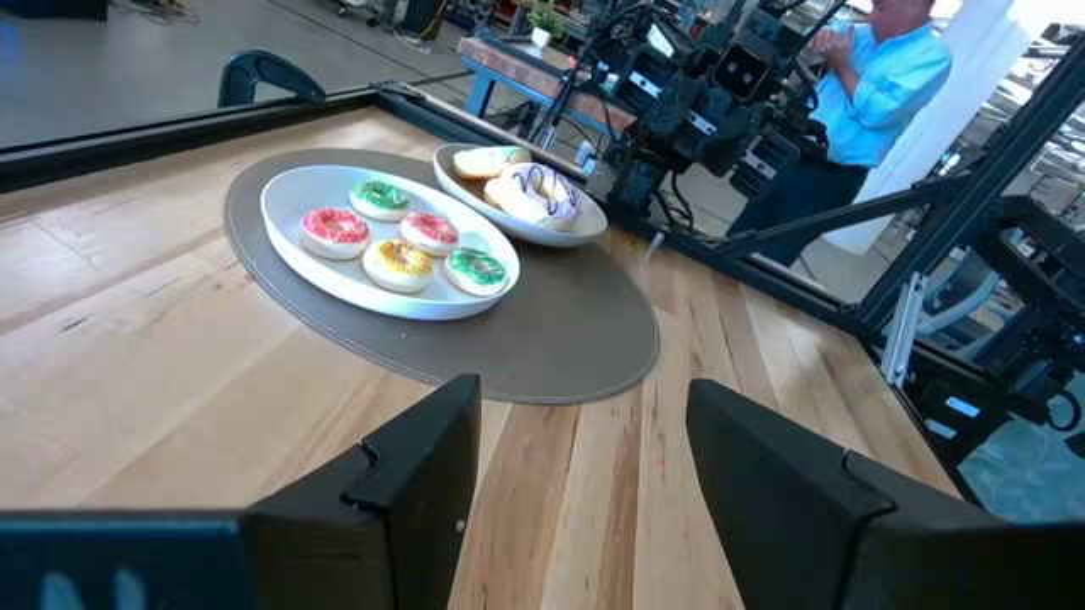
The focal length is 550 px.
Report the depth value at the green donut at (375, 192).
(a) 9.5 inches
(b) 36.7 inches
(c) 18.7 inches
(c)
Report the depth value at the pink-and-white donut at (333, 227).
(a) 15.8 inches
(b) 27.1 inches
(a)
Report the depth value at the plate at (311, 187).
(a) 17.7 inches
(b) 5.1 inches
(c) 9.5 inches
(a)
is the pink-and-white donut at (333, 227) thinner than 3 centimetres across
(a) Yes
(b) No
(b)
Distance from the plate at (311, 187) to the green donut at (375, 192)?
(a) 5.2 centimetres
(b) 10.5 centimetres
(a)
